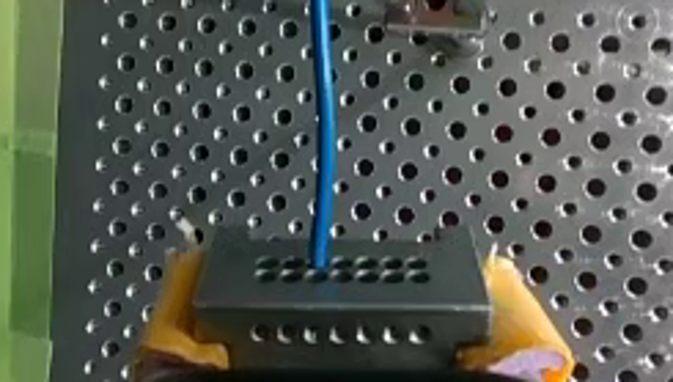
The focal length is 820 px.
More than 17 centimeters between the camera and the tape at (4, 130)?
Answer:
Yes
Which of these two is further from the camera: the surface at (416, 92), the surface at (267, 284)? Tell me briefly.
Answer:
Probably the surface at (416, 92).
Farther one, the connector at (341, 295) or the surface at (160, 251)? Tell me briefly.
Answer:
The surface at (160, 251).
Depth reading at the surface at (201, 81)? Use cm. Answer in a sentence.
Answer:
Its depth is about 38.7 centimeters.
